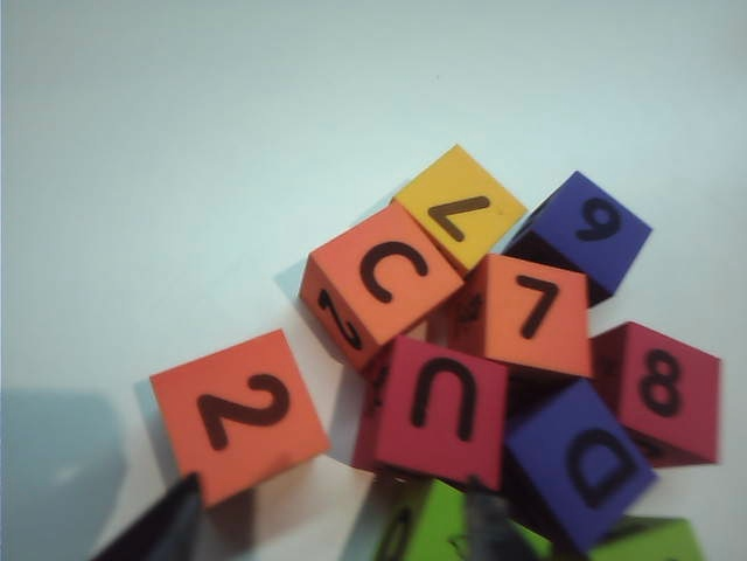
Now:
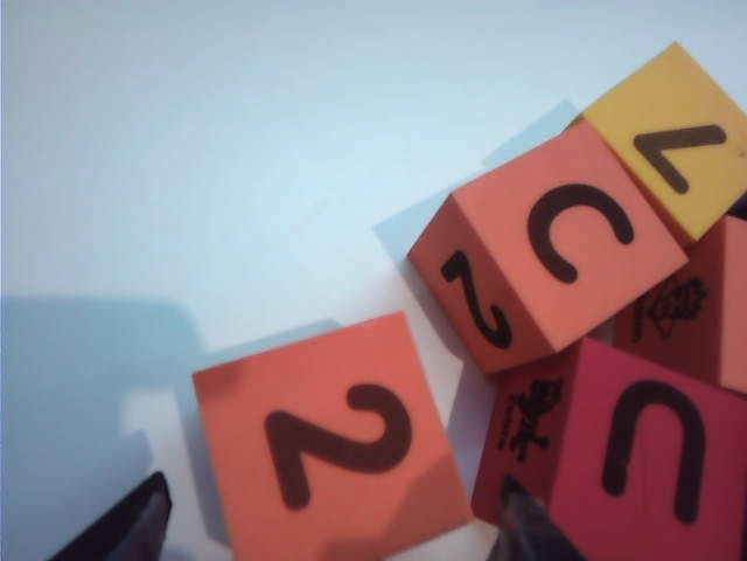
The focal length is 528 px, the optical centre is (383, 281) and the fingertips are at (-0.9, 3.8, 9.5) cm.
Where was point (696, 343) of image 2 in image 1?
[478, 334]
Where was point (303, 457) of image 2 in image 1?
[222, 420]
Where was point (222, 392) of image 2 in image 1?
[169, 386]
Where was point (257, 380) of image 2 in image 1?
[191, 377]
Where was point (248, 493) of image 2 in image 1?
[189, 442]
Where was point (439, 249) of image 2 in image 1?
[313, 289]
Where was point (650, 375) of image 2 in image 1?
[440, 355]
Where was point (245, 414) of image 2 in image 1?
[184, 397]
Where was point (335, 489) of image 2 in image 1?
[243, 437]
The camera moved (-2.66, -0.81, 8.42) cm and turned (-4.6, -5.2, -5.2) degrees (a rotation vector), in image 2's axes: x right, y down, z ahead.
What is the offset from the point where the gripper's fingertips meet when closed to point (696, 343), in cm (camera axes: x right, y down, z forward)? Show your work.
Same point in image 1: (478, 334)
Lens distortion: small
With the camera's turn undone = (478, 334) rotated by (4.6, 5.2, 5.2) degrees = (524, 303)
Disparity in x = 524 − 696 = -172 px
Pixels from centre = 524 − 383 = 141 px
Depth = (focal length × move right − pixels from centre × move ahead) ÷ disparity = (528 × (-2.66) − 141 × 8.42) ÷ (-172) = (-1404.48 − 1187.22) ÷ (-172) = -2591.7 ÷ (-172) = 15.1 cm
Right of the camera = (x − centre x) × depth ÷ focal length = (696 − 383) × 15.1 ÷ 528 = 9.0 cm
Down from the camera = (y − centre y) × depth ÷ focal length = (343 − 281) × 15.1 ÷ 528 = 1.8 cm
Offset = (right, down, depth) − fingertips = (9.0, 1.8, 15.1) − (-0.9, 3.8, 9.5) = (9.9, -2.0, 5.6) cm
Would the fingertips close on that exact spot? no
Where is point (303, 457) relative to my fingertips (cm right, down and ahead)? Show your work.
Same point in image 1: (222, 420)
Lens distortion: small
With the camera's turn undone = (222, 420) rotated by (4.6, 5.2, 5.2) degrees = (266, 361)
Disparity in y = 361 − 457 = -96 px
Pixels from centre = 361 − 281 = 80 px
Depth = (focal length × move down − pixels from centre × move ahead) ÷ disparity = (528 × (-0.81) − 80 × 8.42) ÷ (-96) = (-427.68 − 673.6) ÷ (-96) = -1101.28 ÷ (-96) = 11.5 cm
Right of the camera = (x − centre x) × depth ÷ focal length = (303 − 383) × 11.5 ÷ 528 = -1.7 cm
Down from the camera = (y − centre y) × depth ÷ focal length = (457 − 281) × 11.5 ÷ 528 = 3.8 cm
Offset = (right, down, depth) − fingertips = (-1.7, 3.8, 11.5) − (-0.9, 3.8, 9.5) = (-0.8, 0.0, 2.0) cm
Would the fingertips close on that exact spot? no
